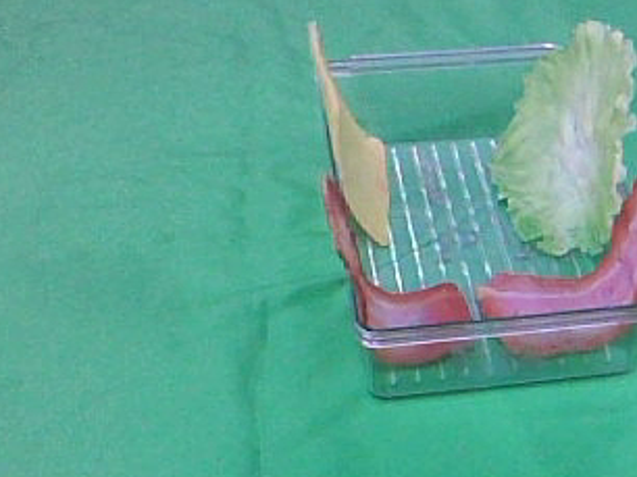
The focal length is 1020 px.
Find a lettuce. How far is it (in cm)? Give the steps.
Position in the image: (558, 171)
Opposite edges: (544, 250), (583, 24)
Size in the image = √((583 - 544)² + (250 - 24)²) = 229 px
Physical size ≈ 10.8 cm
Distance from the camera = focal length × physical size / size in the image = 1020 × 10.8 / 229 = 48.1 cm
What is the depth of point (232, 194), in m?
0.529
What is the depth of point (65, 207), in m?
0.518
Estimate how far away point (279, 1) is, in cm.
64.5
